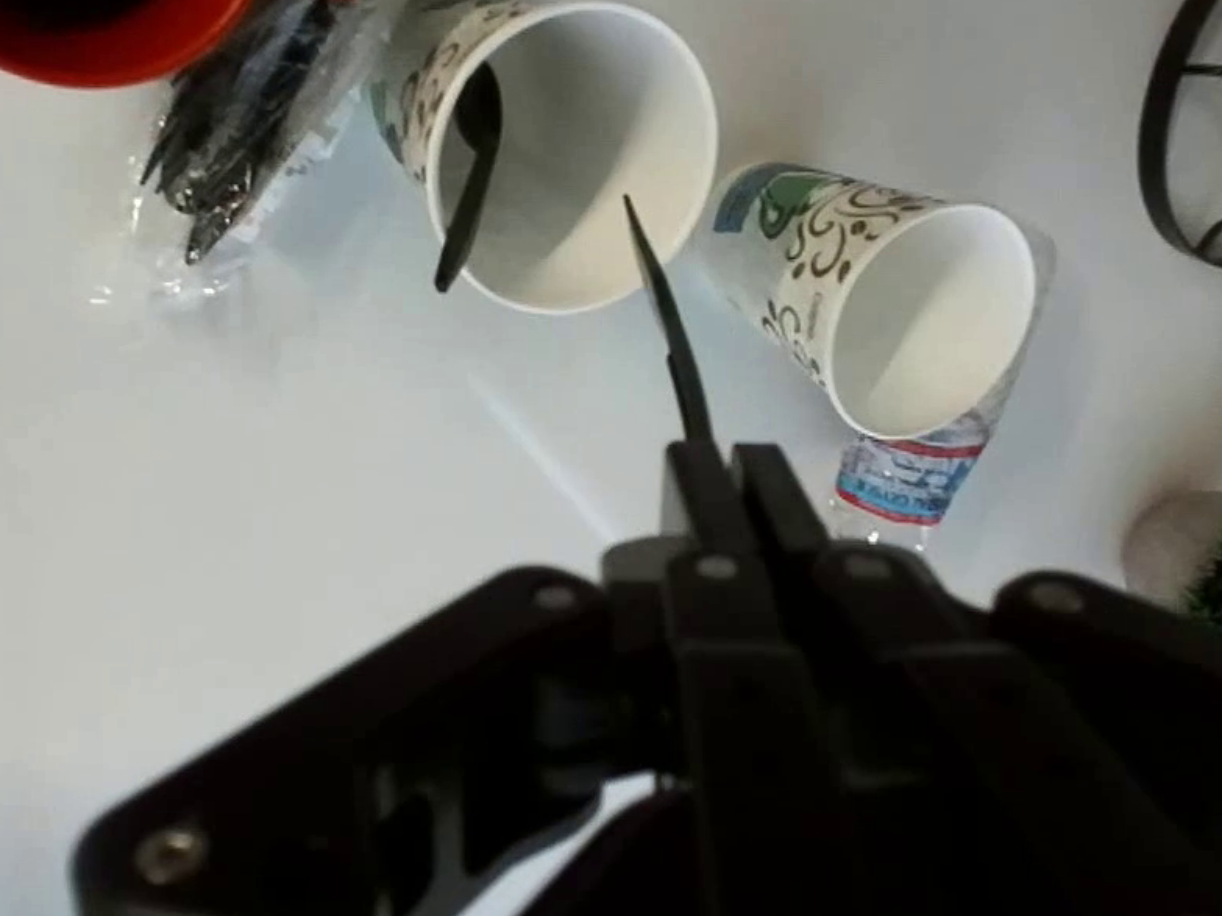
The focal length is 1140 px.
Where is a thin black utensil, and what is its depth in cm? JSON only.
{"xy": [484, 122], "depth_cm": 37.5}
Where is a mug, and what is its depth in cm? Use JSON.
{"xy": [859, 247], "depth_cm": 38.3}
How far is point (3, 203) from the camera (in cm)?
36.9
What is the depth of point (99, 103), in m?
0.367
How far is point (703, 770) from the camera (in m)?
0.088
